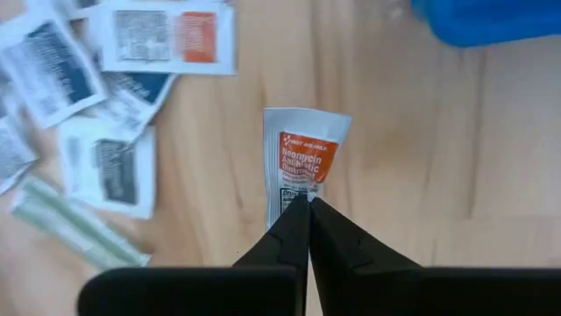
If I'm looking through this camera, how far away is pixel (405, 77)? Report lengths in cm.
12.6

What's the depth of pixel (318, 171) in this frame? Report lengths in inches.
4.3

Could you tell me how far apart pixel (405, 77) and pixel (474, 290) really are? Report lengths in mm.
109

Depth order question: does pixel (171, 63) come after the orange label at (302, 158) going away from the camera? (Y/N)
Y

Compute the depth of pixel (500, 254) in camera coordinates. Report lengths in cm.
14.3

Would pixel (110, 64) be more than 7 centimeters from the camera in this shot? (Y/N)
Y

